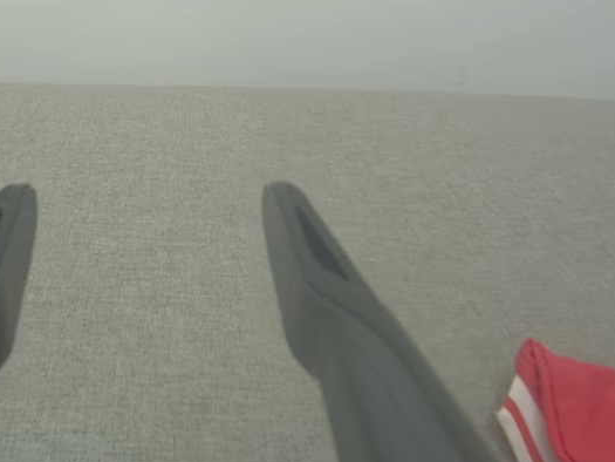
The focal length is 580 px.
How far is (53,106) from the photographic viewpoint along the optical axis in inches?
14.68

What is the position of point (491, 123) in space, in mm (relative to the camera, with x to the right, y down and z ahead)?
(119, -73, 414)

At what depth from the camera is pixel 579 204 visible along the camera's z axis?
13.60 inches

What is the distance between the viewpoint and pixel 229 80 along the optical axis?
59.9 cm

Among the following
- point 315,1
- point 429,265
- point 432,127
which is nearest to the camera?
point 429,265

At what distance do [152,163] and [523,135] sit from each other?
23.8 cm

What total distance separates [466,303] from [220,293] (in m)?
0.105

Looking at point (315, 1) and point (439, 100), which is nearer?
point (439, 100)

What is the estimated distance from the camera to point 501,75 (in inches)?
25.68

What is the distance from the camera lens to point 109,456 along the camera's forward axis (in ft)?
0.625

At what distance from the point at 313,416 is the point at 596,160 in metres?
0.264

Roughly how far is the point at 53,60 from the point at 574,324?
50.8 cm

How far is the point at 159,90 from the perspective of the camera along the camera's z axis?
420 mm

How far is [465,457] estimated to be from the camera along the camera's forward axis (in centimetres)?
6.9

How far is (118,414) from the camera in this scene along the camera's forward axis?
201 millimetres

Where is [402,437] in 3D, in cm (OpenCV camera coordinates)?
(1.0, 2.3, 7.2)

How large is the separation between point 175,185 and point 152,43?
12.29 inches

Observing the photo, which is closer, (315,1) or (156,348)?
(156,348)

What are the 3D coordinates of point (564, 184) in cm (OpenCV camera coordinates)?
(13.9, -2.8, 35.9)

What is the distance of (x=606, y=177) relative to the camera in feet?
1.224

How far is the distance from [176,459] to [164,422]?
0.013 meters

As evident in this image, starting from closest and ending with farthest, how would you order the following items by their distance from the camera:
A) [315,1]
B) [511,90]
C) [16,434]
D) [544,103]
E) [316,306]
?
[316,306], [16,434], [544,103], [315,1], [511,90]

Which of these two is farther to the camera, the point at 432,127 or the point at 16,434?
the point at 432,127
